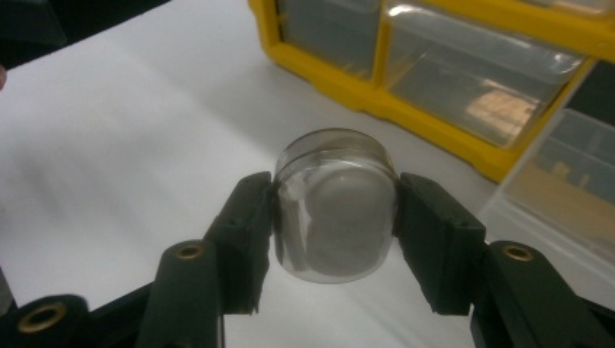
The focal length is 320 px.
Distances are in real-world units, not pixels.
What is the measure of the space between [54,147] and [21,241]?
3.72 inches

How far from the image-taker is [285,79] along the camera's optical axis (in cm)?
32.3

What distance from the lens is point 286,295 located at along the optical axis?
0.199 m

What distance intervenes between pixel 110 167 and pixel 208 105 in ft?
0.336

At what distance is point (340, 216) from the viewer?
8.9 cm

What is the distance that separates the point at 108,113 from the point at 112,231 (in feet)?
0.451

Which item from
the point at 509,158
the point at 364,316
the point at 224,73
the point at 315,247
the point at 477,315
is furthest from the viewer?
the point at 224,73

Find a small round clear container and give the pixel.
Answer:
(334,208)

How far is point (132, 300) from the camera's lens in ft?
0.208

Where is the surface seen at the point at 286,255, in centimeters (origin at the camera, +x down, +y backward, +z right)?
(2.5, -9.7, -0.6)

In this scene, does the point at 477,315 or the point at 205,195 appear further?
the point at 205,195

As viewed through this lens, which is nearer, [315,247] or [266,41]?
[315,247]

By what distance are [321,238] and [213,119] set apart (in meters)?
0.235

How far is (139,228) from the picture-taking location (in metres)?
0.233

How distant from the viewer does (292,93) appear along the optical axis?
310 mm

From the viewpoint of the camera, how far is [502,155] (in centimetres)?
21.9

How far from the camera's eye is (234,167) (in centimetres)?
26.0

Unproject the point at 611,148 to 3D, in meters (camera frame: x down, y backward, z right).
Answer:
(-0.012, -0.147, 0.144)
